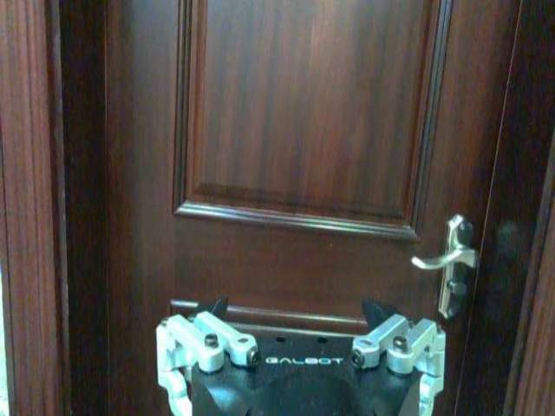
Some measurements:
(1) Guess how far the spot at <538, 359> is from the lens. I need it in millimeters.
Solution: 410
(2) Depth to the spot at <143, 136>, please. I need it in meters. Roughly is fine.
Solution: 0.48
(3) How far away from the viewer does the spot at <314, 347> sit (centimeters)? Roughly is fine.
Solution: 14
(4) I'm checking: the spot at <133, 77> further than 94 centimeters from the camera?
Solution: No.
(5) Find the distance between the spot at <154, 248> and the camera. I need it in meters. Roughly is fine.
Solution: 0.50
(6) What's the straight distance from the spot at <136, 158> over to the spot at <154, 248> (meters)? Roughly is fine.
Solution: 0.12
